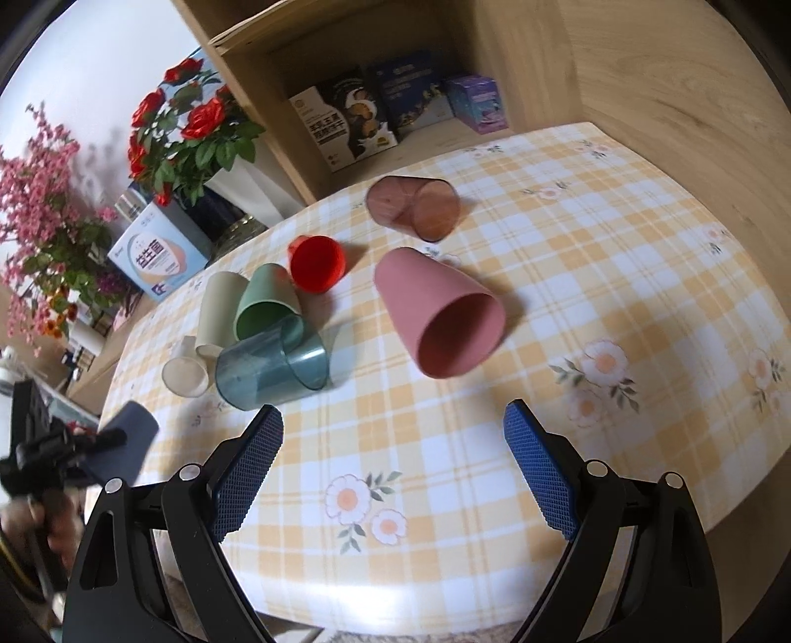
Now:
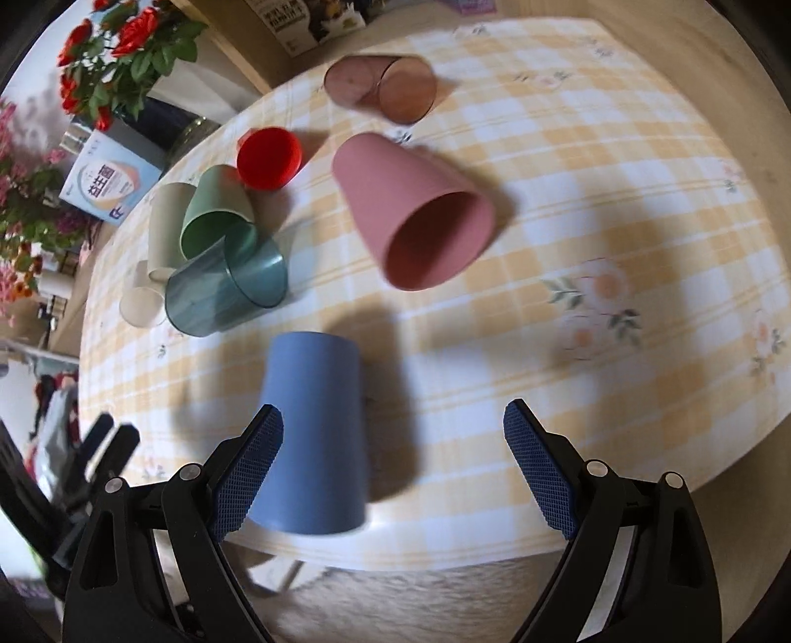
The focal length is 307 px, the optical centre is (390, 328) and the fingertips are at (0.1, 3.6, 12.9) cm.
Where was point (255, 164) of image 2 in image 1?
[304, 268]
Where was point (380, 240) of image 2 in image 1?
[414, 333]
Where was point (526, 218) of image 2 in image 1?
[534, 316]
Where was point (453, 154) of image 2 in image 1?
[473, 266]
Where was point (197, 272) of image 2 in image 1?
[245, 352]
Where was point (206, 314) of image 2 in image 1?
[251, 391]
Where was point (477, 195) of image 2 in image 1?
[492, 297]
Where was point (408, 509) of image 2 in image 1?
[427, 570]
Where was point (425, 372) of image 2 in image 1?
[450, 448]
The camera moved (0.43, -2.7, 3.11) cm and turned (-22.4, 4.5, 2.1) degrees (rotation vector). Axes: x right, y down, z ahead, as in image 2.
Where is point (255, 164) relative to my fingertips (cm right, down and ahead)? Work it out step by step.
In image 1: (304, 268)
Lens distortion: too large to triangulate
Estimated depth ~ 24.6 cm
Right of the camera ~ -13.1 cm
Down from the camera ~ -15.9 cm
From the fingertips = (right, down, depth) - fingertips = (-13.1, -15.9, 24.6) - (0.1, 3.6, 12.9) = (-13.2, -19.5, 11.7) cm
Would closing now pinch that exact spot? no
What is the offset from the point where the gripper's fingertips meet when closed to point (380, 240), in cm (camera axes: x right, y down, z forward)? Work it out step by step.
In image 1: (414, 333)
Lens distortion: small
With the camera's turn undone = (414, 333) rotated by (22.4, -4.5, -2.1) degrees = (388, 207)
Parallax in y = 207 - 240 = -33 px
Pixels from centre = 207 - 328 = -121 px
Depth = (focal length * move down - pixels from centre * move ahead) / parallax = (307 * (-2.7) - (-121) * 3.11) / (-33) = (-828.9 - (-376.31)) / (-33) = -452.59 / (-33) = 13.7 cm
Right of the camera = (x - centre x) * depth / focal length = (380 - 390) * 13.7 / 307 = -0.4 cm
Down from the camera = (y - centre y) * depth / focal length = (240 - 328) * 13.7 / 307 = -3.9 cm
From the fingertips = (right, down, depth) - fingertips = (-0.4, -3.9, 13.7) - (0.1, 3.6, 12.9) = (-0.5, -7.5, 0.8) cm
Would closing now pinch that exact spot? no
